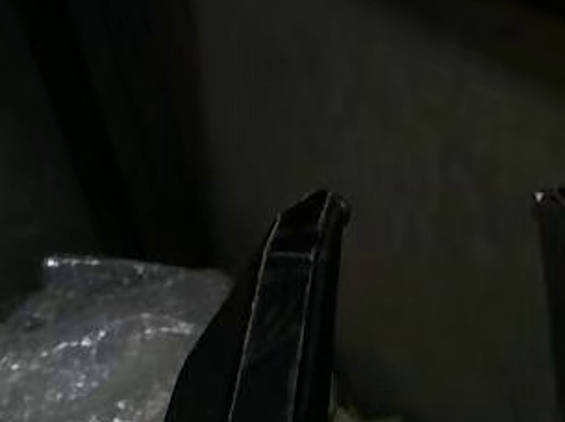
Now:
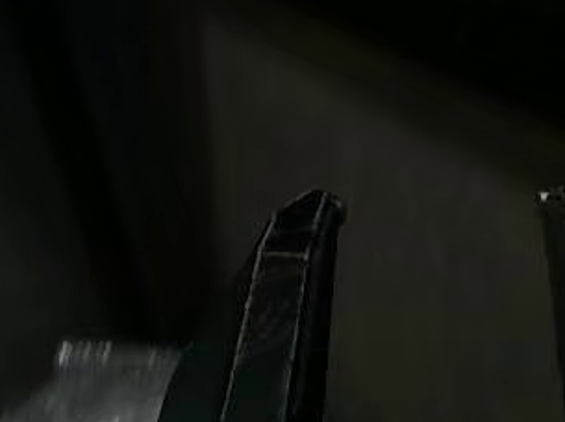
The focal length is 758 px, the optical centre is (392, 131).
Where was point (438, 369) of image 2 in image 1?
[429, 277]
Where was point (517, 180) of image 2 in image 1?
[519, 76]
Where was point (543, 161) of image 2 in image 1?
[546, 56]
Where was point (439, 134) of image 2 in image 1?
[436, 30]
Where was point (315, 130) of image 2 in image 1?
[306, 31]
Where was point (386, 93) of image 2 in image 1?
out of view
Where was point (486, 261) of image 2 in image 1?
[482, 165]
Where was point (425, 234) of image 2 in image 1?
[419, 138]
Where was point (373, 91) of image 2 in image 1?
out of view
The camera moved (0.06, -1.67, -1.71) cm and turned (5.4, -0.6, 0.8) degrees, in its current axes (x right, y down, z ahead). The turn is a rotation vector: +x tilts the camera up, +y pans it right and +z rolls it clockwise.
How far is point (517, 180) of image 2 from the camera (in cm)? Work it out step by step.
In image 1: (519, 76)
Lens distortion: small
With the camera's turn undone = (519, 76) rotated by (-5.4, 0.6, -0.8) degrees = (527, 146)
Parallax in y = 146 - 180 = -34 px
Pixels from centre = 146 - 131 = 15 px
Depth = (focal length * move down - pixels from centre * move ahead) / parallax = (758 * (-1.67) - 15 * (-1.71)) / (-34) = (-1265.86 - (-25.65)) / (-34) = -1240.21 / (-34) = 36.5 cm
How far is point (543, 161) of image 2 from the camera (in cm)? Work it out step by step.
In image 1: (546, 56)
Lens distortion: small
With the camera's turn undone = (546, 56) rotated by (-5.4, 0.6, -0.8) degrees = (553, 125)
Parallax in y = 125 - 161 = -36 px
Pixels from centre = 125 - 131 = -6 px
Depth = (focal length * move down - pixels from centre * move ahead) / parallax = (758 * (-1.67) - (-6) * (-1.71)) / (-36) = (-1265.86 - 10.26) / (-36) = -1276.12 / (-36) = 35.4 cm
